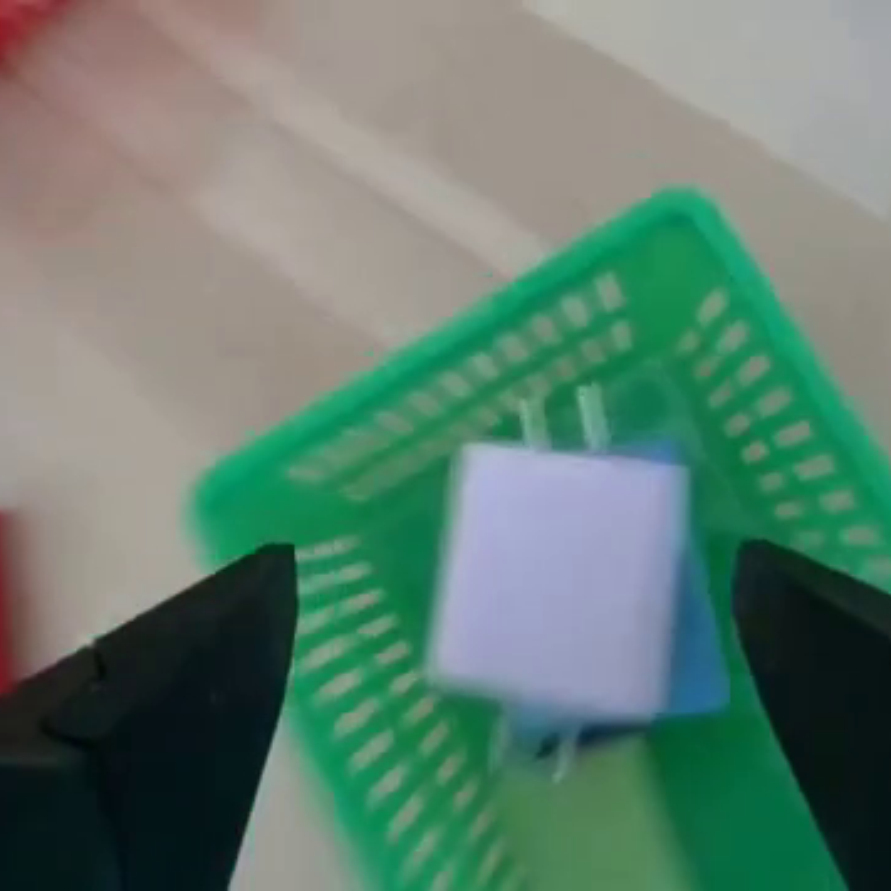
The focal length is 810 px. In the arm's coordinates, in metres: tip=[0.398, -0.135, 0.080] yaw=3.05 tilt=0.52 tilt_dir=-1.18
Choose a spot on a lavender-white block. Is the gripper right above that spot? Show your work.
Lavender-white block: pixel (565, 575)
Where the gripper would land: (556, 564)
Error right in the picture ≈ 0.001 m
Error up in the picture ≈ -0.002 m
Picture right, in the arm's axes = (cos(yaw), sin(yaw)) = (cos(3.05), sin(3.05)) = (-0.996, 0.091)
Picture up, in the arm's axes = (-sin(yaw), cos(yaw)) = (-0.091, -0.996)
Move = error right * picture right + error up * picture up = 0.001 * (-0.996, 0.091) + (-0.002) * (-0.091, -0.996) = (-0.001, 0.002) m
New position = tip + move = (0.398, -0.135) + (-0.001, 0.002) = (0.397, -0.133) m
Length of the move = sqrt((-0.001)^2 + 0.002^2) = 0.002 m
Lined up (within 0.02 m)? 0.002 < 0.02, so yes
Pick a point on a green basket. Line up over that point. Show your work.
Green basket: pixel (407, 498)
Where the gripper would land: (556, 564)
Error right in the picture ≈ -0.041 m
Error up in the picture ≈ 0.012 m
Picture right, in the arm's axes = (cos(yaw), sin(yaw)) = (cos(3.05), sin(3.05)) = (-0.996, 0.091)
Picture up, in the arm's axes = (-sin(yaw), cos(yaw)) = (-0.091, -0.996)
Move = error right * picture right + error up * picture up = -0.041 * (-0.996, 0.091) + 0.012 * (-0.091, -0.996) = (0.040, -0.016) m
New position = tip + move = (0.398, -0.135) + (0.040, -0.016) = (0.438, -0.151) m
Length of the move = sqrt(0.040^2 + (-0.016)^2) = 0.043 m
Lined up already (within 0.02 m)? 0.043 >= 0.02, so no
